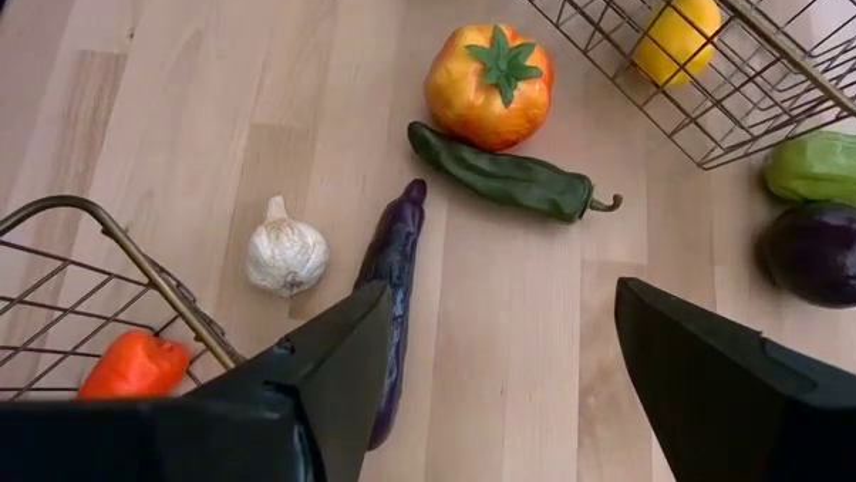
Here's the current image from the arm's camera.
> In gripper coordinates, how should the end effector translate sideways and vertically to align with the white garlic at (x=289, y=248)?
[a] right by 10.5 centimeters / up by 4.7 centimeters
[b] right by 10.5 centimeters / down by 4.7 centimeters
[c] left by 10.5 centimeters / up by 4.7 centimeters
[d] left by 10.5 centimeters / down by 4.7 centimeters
[d] left by 10.5 centimeters / down by 4.7 centimeters
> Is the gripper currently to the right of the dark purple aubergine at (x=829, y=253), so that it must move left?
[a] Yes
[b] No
[b] No
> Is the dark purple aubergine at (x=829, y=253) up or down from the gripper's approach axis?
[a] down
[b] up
[a] down
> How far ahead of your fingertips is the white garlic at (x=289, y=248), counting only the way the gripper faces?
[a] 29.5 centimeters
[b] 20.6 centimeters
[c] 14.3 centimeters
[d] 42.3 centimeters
[c] 14.3 centimeters
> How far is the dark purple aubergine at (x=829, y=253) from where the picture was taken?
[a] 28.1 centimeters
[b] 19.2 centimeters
[a] 28.1 centimeters
